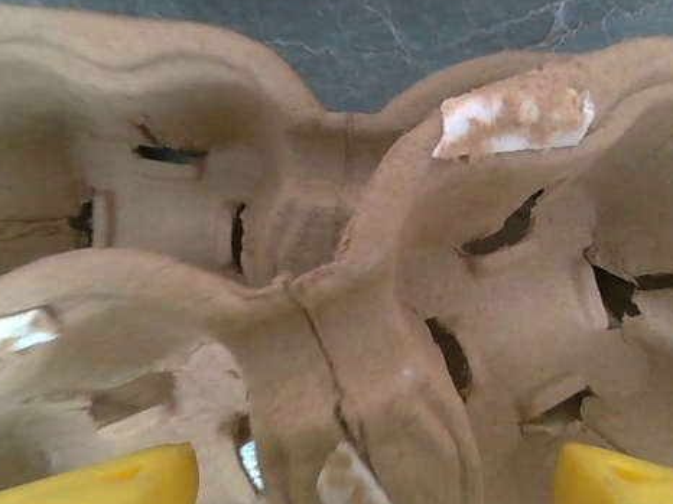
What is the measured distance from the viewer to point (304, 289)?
0.089 metres

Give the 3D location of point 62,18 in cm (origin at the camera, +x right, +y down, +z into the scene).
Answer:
(-6.0, -5.2, 12.9)

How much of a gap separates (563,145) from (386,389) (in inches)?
2.08

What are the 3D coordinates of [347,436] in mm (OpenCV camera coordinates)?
(2, 28, 86)

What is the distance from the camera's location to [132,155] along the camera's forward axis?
17.1 centimetres

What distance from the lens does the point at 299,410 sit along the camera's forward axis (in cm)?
8.8

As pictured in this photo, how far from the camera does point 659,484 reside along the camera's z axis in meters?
0.072

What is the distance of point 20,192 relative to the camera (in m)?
0.154

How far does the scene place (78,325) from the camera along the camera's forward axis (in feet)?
0.310

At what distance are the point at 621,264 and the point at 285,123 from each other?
0.091 m

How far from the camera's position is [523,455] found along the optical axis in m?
0.135

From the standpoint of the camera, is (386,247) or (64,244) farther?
(64,244)

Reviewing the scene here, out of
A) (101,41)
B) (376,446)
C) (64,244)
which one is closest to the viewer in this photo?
(376,446)

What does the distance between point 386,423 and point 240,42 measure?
0.293 ft

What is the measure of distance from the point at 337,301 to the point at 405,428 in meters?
0.022

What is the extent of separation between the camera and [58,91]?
141mm

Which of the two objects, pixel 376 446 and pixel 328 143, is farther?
pixel 328 143

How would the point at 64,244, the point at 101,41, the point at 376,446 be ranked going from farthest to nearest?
the point at 64,244 → the point at 101,41 → the point at 376,446

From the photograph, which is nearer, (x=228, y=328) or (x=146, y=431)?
(x=228, y=328)

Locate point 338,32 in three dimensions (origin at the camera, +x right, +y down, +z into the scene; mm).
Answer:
(1, -71, 183)

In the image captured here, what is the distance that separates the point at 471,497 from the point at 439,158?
2.22 inches

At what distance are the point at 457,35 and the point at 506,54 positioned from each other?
0.017 m

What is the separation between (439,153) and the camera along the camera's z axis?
93 mm
